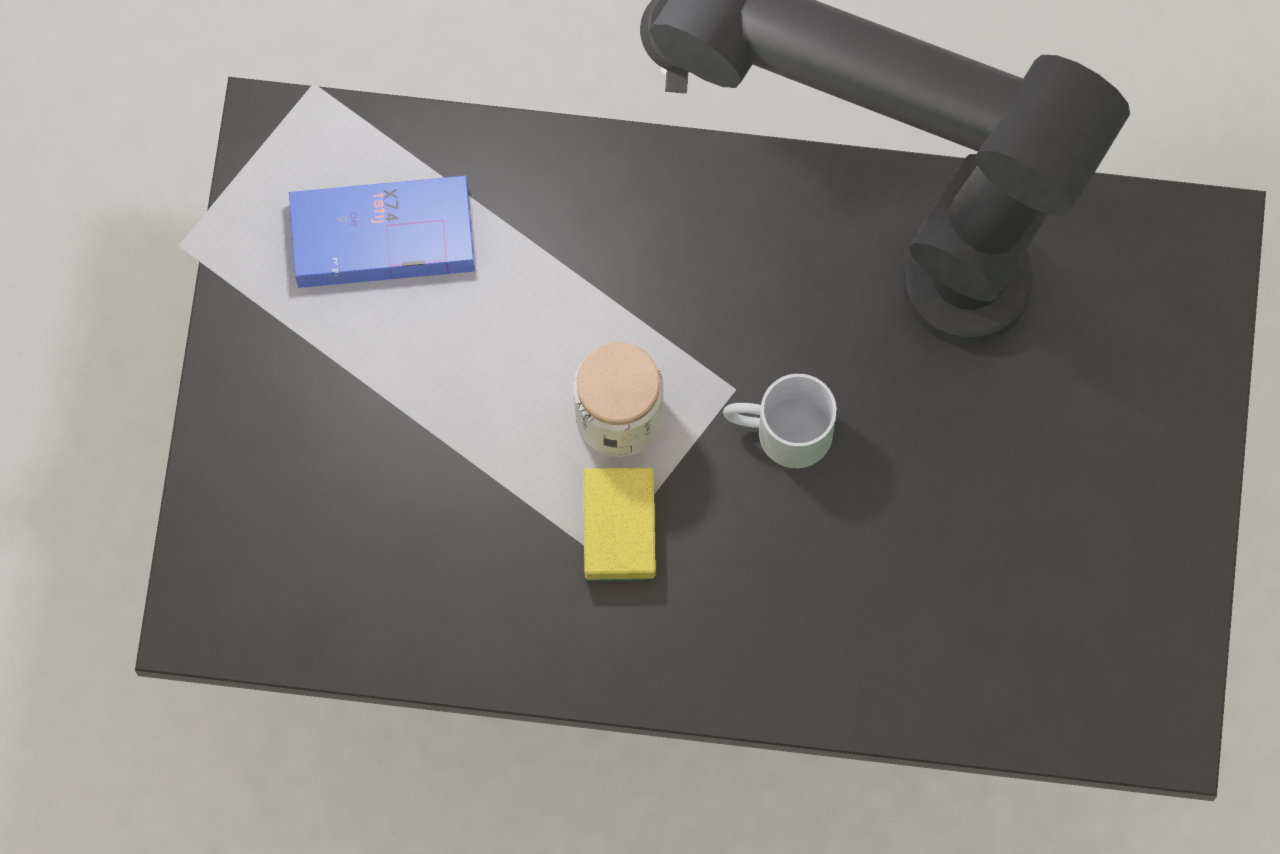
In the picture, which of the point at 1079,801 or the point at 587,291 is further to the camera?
the point at 1079,801

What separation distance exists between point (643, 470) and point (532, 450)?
119 mm

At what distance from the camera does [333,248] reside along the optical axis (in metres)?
3.999

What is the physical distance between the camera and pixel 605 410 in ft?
12.679

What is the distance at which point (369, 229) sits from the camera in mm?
4004

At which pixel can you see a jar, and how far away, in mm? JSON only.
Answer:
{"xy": [618, 399], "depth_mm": 3868}

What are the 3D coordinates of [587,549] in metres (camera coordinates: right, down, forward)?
(-0.052, 0.120, 3.918)

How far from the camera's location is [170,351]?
4.669 m

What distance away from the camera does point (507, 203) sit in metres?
4.052

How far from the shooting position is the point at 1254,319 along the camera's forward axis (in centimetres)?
401.4

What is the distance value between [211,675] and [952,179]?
87.1 cm

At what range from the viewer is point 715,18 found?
3.601 metres

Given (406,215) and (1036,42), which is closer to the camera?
(406,215)

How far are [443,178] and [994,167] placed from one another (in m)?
0.710

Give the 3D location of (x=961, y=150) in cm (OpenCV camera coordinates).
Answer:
(38.1, -32.8, 473.1)

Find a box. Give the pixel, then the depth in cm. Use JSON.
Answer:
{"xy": [381, 231], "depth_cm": 400.3}

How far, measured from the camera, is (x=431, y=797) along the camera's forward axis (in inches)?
178.04

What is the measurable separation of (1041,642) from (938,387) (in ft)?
0.913

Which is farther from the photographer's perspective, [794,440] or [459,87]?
[459,87]
